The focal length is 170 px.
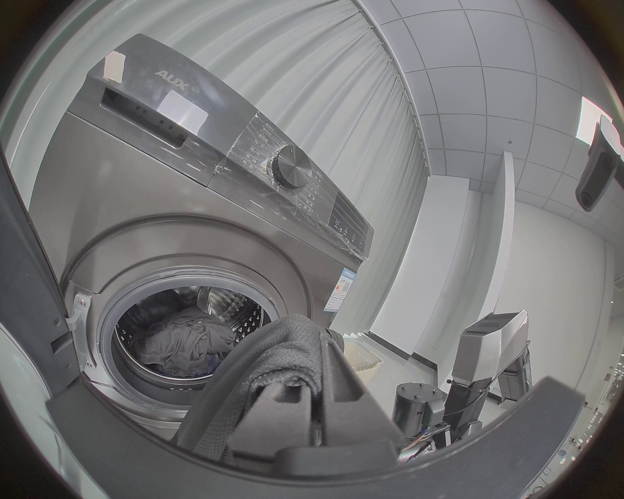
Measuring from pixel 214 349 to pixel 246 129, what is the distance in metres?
0.483

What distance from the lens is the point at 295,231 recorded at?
10.30 inches

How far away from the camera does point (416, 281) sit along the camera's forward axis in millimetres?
2145

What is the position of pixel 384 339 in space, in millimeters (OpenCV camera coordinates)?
(1043, 1308, 2133)

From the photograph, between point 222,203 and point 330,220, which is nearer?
point 222,203

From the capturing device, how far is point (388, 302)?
229.0cm

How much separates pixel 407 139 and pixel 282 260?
7.224ft

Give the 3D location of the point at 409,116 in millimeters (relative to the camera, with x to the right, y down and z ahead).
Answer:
(1193, -1604, 1538)

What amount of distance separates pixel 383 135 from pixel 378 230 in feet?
2.957

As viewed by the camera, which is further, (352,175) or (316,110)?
(352,175)

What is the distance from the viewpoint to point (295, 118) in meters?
0.766

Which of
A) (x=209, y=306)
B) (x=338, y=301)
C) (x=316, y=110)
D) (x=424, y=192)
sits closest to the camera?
(x=338, y=301)

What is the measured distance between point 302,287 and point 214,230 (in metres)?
0.189

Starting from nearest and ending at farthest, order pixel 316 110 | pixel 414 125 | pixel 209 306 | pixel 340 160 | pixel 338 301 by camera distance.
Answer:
pixel 338 301 < pixel 209 306 < pixel 316 110 < pixel 340 160 < pixel 414 125

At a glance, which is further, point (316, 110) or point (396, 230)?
point (396, 230)

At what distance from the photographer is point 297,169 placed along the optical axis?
8.60 inches

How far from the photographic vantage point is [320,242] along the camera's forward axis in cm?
30.4

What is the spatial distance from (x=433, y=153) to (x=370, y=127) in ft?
5.651

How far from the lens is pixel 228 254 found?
0.706ft

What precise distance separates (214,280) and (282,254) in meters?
0.110

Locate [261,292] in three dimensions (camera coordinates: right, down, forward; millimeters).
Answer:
(-79, 70, 257)

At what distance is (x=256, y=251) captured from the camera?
0.240 m

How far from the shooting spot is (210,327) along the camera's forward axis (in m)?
0.375
